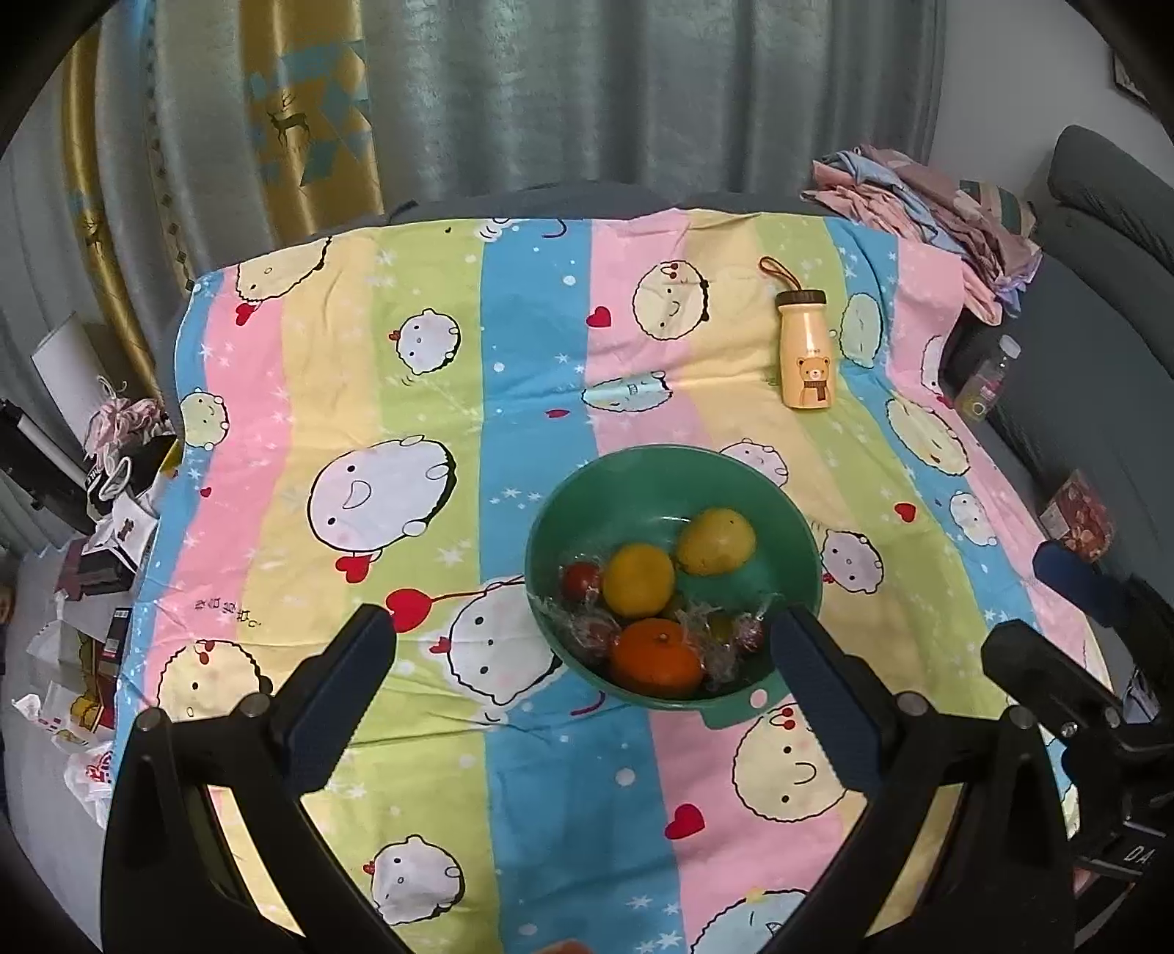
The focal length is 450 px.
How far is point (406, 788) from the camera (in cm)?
24.7
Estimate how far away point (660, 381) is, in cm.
54.2
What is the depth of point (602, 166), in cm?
72.1
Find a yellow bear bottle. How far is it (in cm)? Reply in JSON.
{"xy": [805, 348], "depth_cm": 45.9}
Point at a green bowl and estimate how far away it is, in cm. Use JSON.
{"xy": [587, 505], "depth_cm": 35.7}
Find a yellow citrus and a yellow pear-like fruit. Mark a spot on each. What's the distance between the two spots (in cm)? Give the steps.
Yellow citrus: at (638, 579), depth ≈ 31.8 cm
Yellow pear-like fruit: at (715, 541), depth ≈ 33.4 cm
Offset across the image ≈ 6.6 cm
Depth offset = 33.4 − 31.8 = 1.6 cm
Straight-line distance = √(offset across the image² + depth offset²) = √(6.6² + 1.6²) = 6.8 cm
